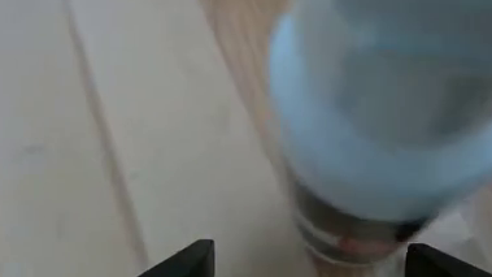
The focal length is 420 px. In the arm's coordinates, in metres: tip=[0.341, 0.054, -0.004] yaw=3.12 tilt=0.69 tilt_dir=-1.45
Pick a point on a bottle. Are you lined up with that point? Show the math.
Bottle: at (404, 29)
Where the gripper would land if it went straight down: (314, 257)
Gap right in the picture ≈ 0.012 m
Gap up in the picture ≈ 0.014 m
Picture right, in the arm's axes = (cos(yaw), sin(yaw)) = (cos(3.12), sin(3.12)) = (-1.000, 0.022)
Picture up, in the arm's axes = (-sin(yaw), cos(yaw)) = (-0.022, -1.000)
Move = gap right * picture right + gap up * picture up = 0.012 * (-1.000, 0.022) + 0.014 * (-0.022, -1.000) = (-0.012, -0.014) m
New position = tip + move = (0.341, 0.054) + (-0.012, -0.014) = (0.329, 0.040) m
Distance to move = sqrt((-0.012)^2 + (-0.014)^2) = 0.018 m
Lined up (within 0.02 m)? 0.018 < 0.02, so yes
